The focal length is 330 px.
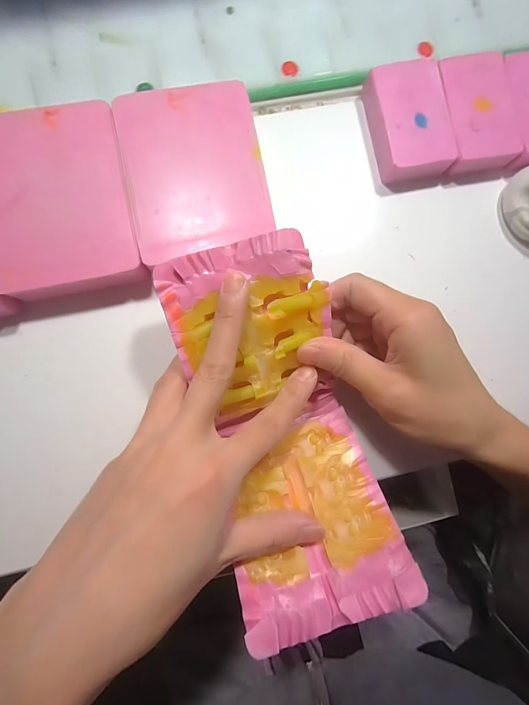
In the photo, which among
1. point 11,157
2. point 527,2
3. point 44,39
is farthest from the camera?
point 527,2

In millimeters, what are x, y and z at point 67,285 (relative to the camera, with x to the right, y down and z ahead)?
(-113, -38, 191)

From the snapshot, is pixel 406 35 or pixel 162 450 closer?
pixel 162 450

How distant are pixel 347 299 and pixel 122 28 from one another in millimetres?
226

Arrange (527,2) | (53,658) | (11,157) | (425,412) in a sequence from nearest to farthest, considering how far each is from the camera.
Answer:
(53,658)
(425,412)
(11,157)
(527,2)

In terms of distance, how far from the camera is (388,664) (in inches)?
8.08

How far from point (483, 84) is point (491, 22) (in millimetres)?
59

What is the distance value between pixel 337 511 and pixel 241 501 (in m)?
0.05

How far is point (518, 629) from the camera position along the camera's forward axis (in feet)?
2.42

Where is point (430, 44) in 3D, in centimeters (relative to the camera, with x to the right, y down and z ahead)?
(11.4, -21.2, 22.9)

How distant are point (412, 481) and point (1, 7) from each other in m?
0.45

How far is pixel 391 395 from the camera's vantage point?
0.16m

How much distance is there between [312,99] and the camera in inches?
9.07

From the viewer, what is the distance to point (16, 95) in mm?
206

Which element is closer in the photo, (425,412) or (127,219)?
(425,412)

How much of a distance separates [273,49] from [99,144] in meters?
0.13

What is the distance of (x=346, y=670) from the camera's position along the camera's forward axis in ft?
0.66

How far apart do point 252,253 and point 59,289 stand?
0.382ft

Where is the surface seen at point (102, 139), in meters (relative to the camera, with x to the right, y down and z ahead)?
(-0.092, -0.121, 0.189)

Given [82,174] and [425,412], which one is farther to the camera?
[82,174]

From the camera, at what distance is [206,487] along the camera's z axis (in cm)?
13.2

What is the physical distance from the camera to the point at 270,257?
16.7 cm

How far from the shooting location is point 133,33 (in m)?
0.21
